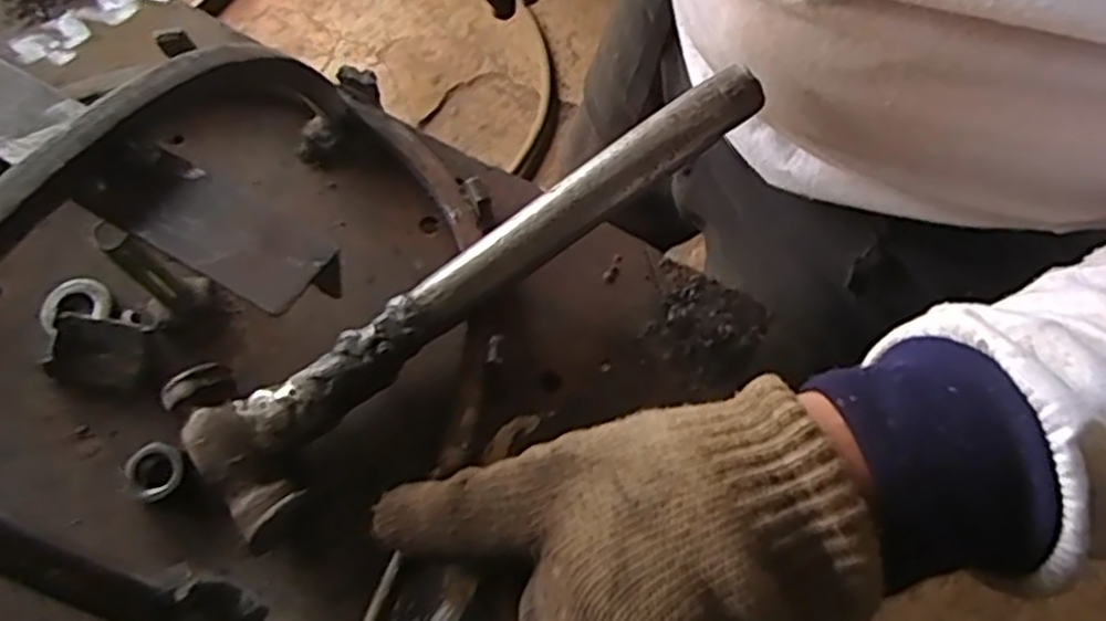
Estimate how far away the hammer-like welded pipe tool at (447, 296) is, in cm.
28.0
